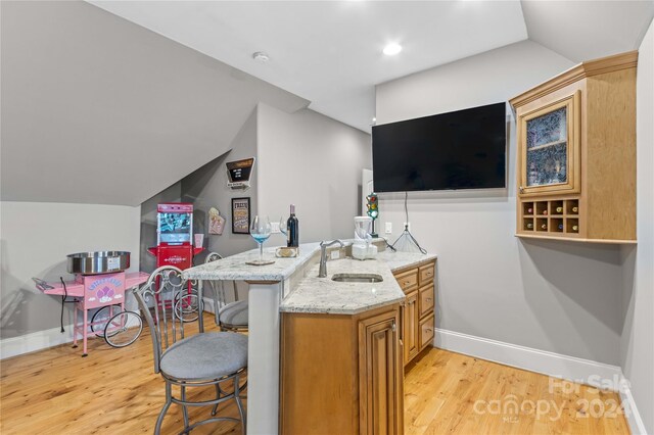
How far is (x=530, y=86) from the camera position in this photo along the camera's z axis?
259 cm

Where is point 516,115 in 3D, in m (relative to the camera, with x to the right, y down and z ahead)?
(1.58, -0.85, 2.55)

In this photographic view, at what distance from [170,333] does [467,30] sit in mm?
4053

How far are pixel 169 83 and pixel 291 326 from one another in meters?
2.58

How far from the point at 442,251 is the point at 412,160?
963 mm

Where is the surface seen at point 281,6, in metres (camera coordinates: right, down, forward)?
(-0.33, -1.51, 2.19)

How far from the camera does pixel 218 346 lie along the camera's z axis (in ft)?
5.39

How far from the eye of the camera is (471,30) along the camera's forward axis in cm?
248

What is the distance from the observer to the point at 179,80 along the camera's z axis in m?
2.88

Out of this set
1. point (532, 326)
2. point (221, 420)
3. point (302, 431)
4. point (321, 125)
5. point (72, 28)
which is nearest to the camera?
point (302, 431)

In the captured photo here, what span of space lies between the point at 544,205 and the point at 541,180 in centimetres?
22

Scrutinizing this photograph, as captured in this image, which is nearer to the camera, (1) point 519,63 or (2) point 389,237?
(1) point 519,63

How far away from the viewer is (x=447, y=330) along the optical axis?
2.98 metres

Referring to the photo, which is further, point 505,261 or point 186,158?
point 186,158

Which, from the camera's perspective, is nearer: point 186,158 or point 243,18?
point 243,18

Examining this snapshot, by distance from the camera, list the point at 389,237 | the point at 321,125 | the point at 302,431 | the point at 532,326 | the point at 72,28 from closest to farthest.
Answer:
the point at 302,431 < the point at 72,28 < the point at 532,326 < the point at 389,237 < the point at 321,125

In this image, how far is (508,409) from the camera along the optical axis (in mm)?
2049

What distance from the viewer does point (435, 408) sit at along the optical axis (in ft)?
6.75

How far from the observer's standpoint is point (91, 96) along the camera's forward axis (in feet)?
8.32

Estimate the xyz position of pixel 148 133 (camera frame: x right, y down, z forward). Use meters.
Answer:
(-1.83, -0.86, 3.14)

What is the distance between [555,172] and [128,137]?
147 inches

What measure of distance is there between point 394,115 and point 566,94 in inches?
61.1

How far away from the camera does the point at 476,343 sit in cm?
280
